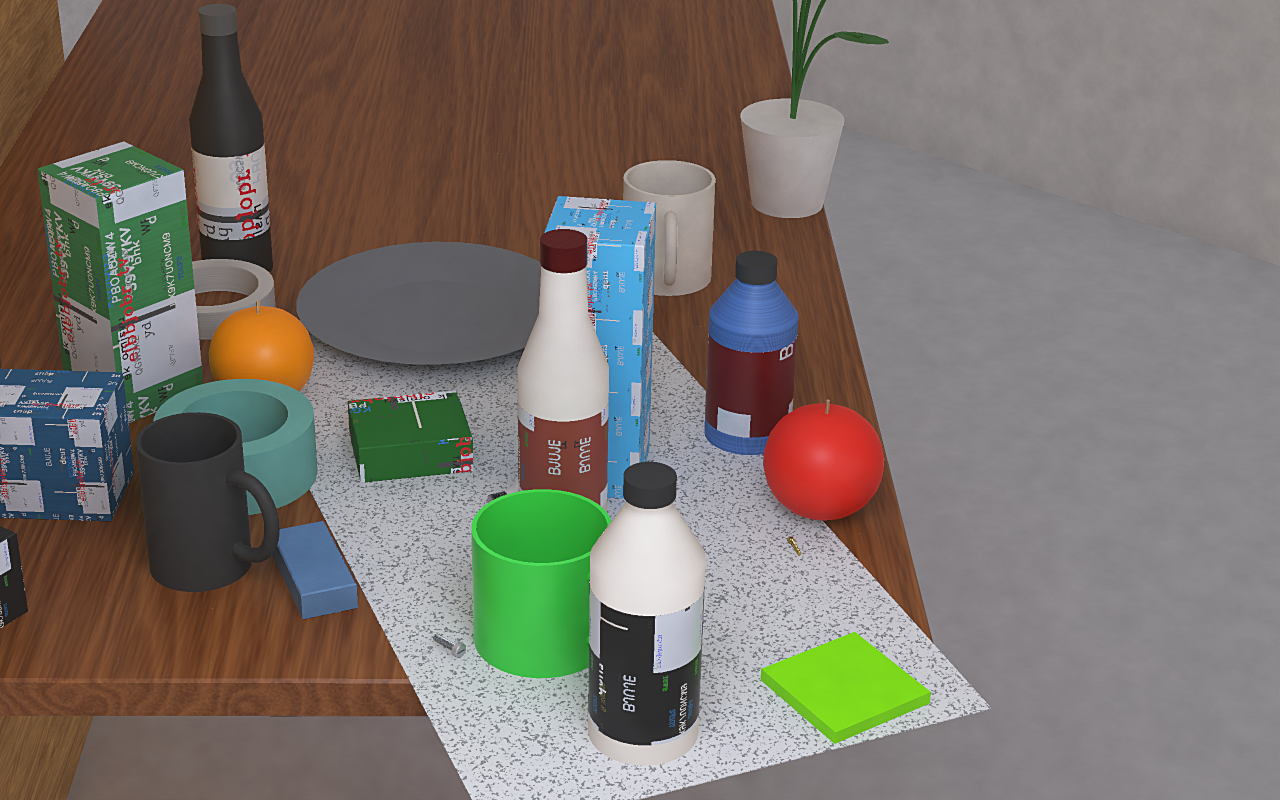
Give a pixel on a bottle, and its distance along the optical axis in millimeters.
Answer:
[228, 149], 1720 millimeters

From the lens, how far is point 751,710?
1.280 m

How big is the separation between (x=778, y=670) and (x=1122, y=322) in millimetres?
2684

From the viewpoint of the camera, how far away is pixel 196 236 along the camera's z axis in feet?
6.097

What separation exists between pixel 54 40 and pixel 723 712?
160.4 centimetres

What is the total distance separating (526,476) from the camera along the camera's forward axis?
1.387m

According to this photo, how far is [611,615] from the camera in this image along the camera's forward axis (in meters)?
1.187

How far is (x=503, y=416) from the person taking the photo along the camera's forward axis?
5.211 feet

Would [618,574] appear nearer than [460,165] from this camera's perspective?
Yes

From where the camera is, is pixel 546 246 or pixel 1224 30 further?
pixel 1224 30

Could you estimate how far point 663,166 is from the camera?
179.7 centimetres

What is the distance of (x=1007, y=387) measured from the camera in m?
3.618

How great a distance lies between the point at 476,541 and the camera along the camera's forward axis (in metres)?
1.284

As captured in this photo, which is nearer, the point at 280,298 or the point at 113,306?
the point at 113,306

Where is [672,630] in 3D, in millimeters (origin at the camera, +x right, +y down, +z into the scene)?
(18, 131, 1188)

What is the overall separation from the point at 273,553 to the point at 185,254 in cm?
26.7

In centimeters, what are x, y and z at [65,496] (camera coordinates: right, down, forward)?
(-39.6, 6.6, 144.0)

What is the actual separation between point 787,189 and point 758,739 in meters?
0.760
